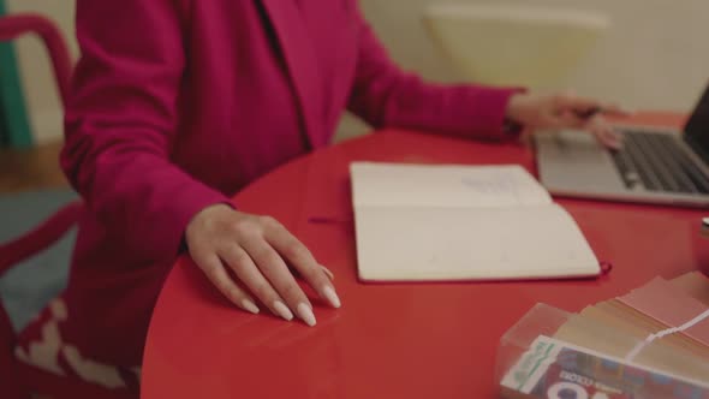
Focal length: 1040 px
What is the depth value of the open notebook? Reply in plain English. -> I'd say 982 mm.
